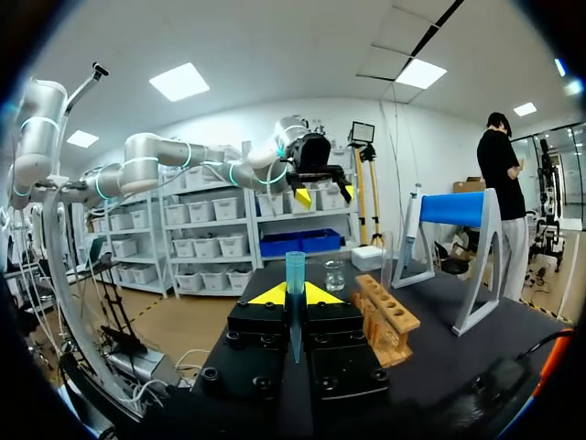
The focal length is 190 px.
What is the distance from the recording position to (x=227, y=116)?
8.245ft

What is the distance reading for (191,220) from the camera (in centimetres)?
204.8

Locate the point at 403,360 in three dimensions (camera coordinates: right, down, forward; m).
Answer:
(0.176, 0.242, 0.213)

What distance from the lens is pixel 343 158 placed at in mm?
2017

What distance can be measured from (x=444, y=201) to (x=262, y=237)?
86.34 inches

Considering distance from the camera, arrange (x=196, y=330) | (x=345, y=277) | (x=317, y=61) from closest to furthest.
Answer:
(x=345, y=277) < (x=196, y=330) < (x=317, y=61)

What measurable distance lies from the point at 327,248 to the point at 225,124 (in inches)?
88.39

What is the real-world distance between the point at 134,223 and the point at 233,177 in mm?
2360

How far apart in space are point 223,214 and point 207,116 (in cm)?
169.7

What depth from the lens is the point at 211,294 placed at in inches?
79.99

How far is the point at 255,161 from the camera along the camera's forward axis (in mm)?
540

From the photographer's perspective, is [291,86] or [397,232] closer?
[291,86]

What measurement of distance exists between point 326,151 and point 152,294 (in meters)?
3.01

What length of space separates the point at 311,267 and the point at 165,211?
2.12m

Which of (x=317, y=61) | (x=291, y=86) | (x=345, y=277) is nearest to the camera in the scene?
(x=345, y=277)

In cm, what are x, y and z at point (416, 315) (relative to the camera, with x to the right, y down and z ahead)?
(27.1, 23.1, 33.2)

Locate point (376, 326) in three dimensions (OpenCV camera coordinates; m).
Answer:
(0.134, 0.188, 0.263)

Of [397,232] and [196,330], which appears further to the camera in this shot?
[397,232]

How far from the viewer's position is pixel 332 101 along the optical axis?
8.311ft

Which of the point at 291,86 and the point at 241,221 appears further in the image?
the point at 291,86

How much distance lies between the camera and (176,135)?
8.210 ft

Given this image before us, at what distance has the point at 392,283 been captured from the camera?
0.51m

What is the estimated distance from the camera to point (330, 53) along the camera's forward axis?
5.031ft
